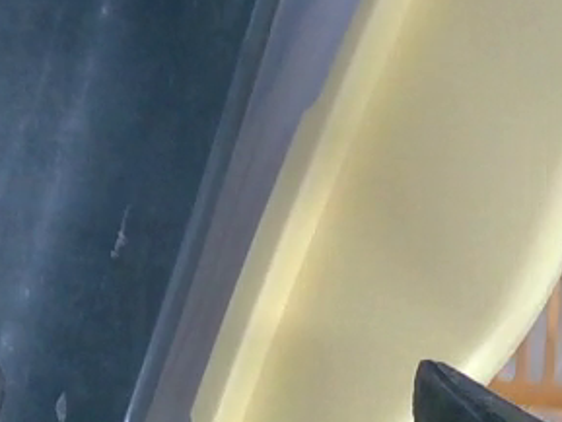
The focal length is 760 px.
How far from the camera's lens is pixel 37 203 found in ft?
0.819

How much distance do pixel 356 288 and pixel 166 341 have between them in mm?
59

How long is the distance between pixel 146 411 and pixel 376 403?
0.072 m

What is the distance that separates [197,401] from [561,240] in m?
0.110

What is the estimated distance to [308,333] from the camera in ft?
0.718

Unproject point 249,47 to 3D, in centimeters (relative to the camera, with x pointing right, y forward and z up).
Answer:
(-0.9, 21.7, 4.5)

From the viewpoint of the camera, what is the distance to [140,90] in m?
0.242

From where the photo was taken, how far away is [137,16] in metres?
0.245

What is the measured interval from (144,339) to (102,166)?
0.061 m

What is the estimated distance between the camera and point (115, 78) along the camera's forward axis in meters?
0.248

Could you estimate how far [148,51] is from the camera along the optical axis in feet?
0.791

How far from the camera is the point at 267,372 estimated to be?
0.728 ft

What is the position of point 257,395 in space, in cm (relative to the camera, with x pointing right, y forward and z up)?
(-0.7, 22.2, -5.5)

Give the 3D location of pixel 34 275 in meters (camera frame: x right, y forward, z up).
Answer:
(-0.084, 0.253, -0.022)

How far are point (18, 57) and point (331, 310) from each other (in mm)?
122

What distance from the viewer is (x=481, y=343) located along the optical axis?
0.197m

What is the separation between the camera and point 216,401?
0.715 feet

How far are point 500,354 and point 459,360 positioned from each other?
0.010 meters
